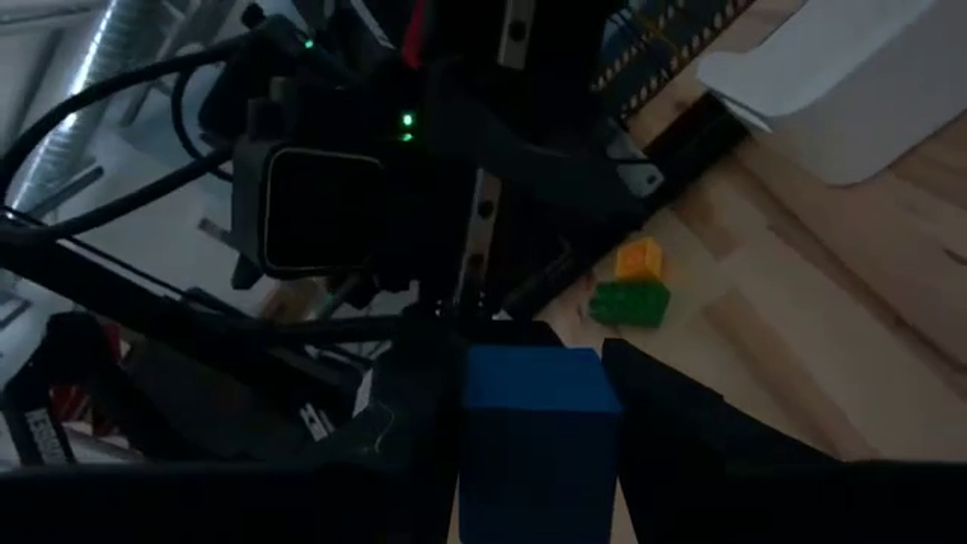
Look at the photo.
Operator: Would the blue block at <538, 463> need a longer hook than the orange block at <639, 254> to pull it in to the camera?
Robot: no
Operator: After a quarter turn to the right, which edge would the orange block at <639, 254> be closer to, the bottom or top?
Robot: bottom
